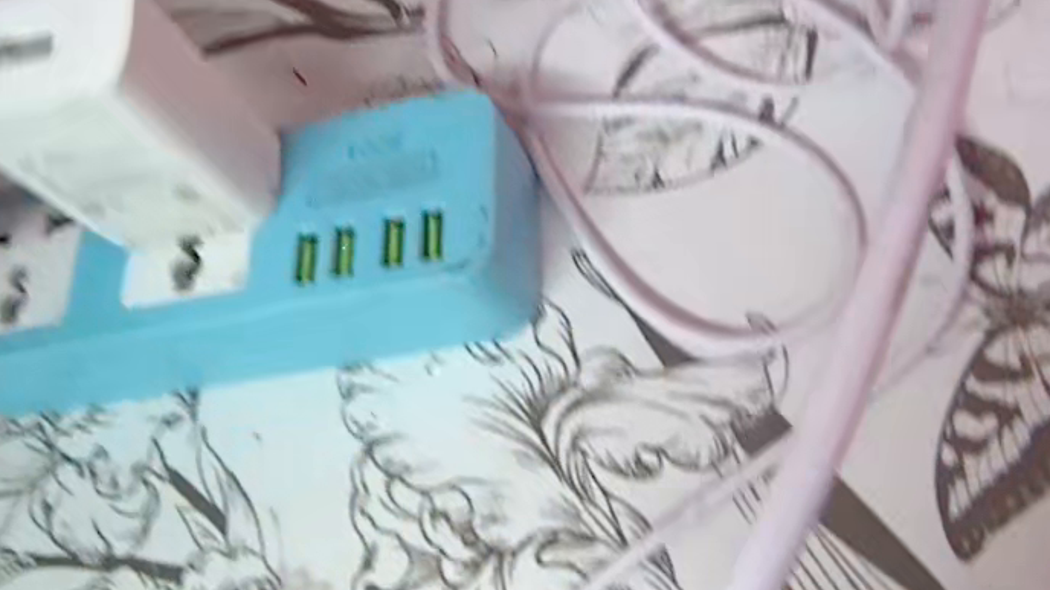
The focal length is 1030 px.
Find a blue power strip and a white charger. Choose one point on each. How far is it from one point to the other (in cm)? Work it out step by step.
Blue power strip: at (396, 262), depth ≈ 23.2 cm
White charger: at (60, 78), depth ≈ 20.0 cm
Gap in the image plane ≈ 6.7 cm
Depth gap = 23.2 − 20.0 = 3.2 cm
Total distance = √(gap in the image plane² + depth gap²) = √(6.7² + 3.2²) = 7.4 cm
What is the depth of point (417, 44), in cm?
29.5
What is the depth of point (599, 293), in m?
0.25
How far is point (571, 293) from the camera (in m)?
0.25
